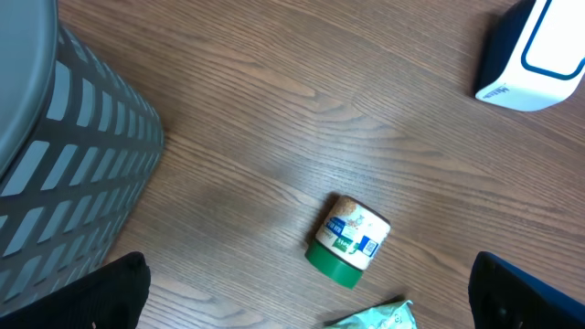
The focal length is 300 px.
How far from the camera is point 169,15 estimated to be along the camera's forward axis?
0.360 meters

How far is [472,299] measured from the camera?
0.086 metres

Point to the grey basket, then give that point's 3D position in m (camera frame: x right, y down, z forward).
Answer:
(65, 164), at (-0.117, 0.000, 0.151)

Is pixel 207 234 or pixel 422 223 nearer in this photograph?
pixel 207 234

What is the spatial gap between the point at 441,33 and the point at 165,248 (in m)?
0.447

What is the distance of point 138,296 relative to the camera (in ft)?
0.286

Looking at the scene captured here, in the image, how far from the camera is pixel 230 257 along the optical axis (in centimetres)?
36.2

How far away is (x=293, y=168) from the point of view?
14.59 inches

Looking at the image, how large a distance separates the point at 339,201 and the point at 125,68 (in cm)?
29.9

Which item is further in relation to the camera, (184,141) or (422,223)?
(422,223)

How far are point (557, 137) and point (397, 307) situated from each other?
1.051 ft

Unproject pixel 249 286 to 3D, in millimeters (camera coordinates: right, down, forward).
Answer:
(-54, 149, 364)

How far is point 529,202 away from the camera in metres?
0.399

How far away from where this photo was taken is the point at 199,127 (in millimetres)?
361

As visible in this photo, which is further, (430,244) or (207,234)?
(430,244)

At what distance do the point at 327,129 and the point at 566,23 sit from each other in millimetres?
279

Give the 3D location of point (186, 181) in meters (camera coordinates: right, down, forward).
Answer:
(-0.129, 0.019, 0.359)

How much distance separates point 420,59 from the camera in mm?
388
